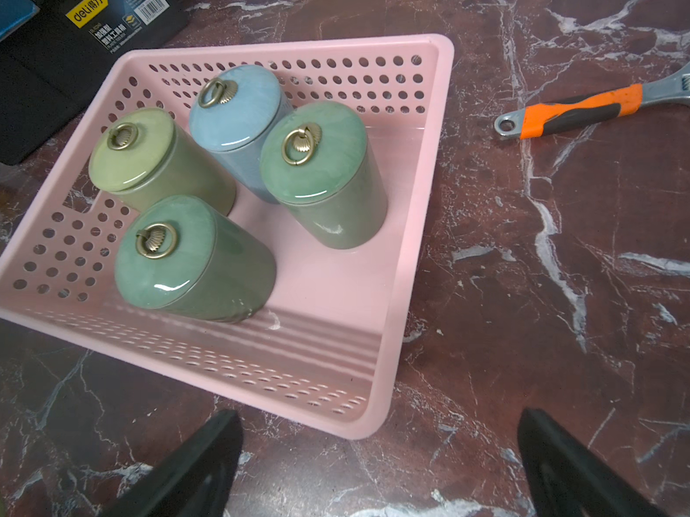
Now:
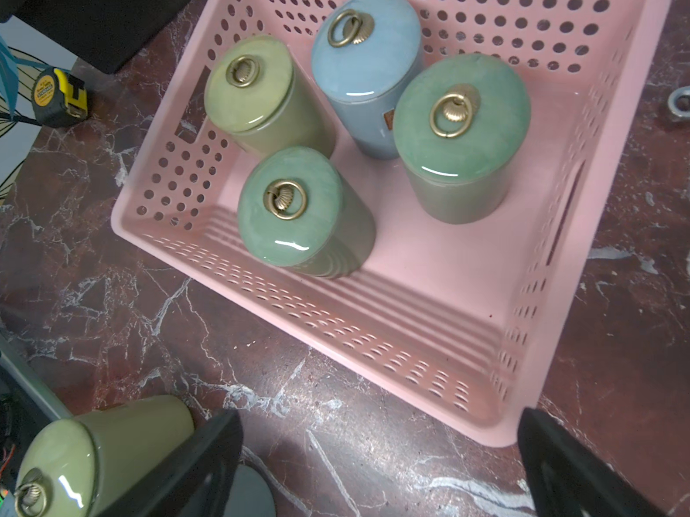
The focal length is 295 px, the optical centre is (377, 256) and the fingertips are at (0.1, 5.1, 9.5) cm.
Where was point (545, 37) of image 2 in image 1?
[389, 88]
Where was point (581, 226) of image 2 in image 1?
[413, 219]
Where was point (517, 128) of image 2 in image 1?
[354, 151]
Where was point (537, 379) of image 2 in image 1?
[390, 365]
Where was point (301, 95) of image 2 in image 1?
[189, 155]
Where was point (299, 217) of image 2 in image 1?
[170, 254]
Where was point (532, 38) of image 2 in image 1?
[380, 90]
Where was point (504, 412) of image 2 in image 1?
[368, 403]
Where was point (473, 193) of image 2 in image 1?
[338, 212]
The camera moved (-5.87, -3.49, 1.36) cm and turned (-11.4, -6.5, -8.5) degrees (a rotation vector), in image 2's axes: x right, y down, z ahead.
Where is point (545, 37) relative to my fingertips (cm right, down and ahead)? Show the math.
Same point in image 1: (389, 88)
Lens distortion: small
Without the rotation = (389, 88) rotated by (11.4, 6.5, 8.5) degrees = (461, 2)
Parallax in x = 461 - 545 = -84 px
Pixels from centre = 461 - 377 = 84 px
Depth = (focal length * move right - pixels from centre * move ahead) / parallax = (295 * (-5.87) - 84 * 1.36) / (-84) = (-1731.65 - 114.24) / (-84) = -1845.89 / (-84) = 22.0 cm
Right of the camera ≈ 12.7 cm
Down from the camera ≈ -15.3 cm
From the fingertips = (right, down, depth) - fingertips = (12.7, -15.3, 22.0) - (0.1, 5.1, 9.5) = (12.6, -20.4, 12.5) cm
Between the fingers? no
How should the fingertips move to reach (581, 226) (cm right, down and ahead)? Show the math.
Same point in image 1: (413, 219)
Lens distortion: small
Without the rotation = (413, 219) rotated by (11.4, 6.5, 8.5) degrees = (460, 164)
Parallax in x = 460 - 581 = -121 px
Pixels from centre = 460 - 377 = 83 px
Depth = (focal length * move right - pixels from centre * move ahead) / parallax = (295 * (-5.87) - 83 * 1.36) / (-121) = (-1731.65 - 112.88) / (-121) = -1844.53 / (-121) = 15.2 cm
Right of the camera = (x - centre x) * depth / focal length = (581 - 377) * 15.2 / 295 = 10.5 cm
Down from the camera = (y - centre y) * depth / focal length = (226 - 256) * 15.2 / 295 = -1.5 cm
From the fingertips = (right, down, depth) - fingertips = (10.5, -1.5, 15.2) - (0.1, 5.1, 9.5) = (10.4, -6.6, 5.7) cm
Between the fingers? no
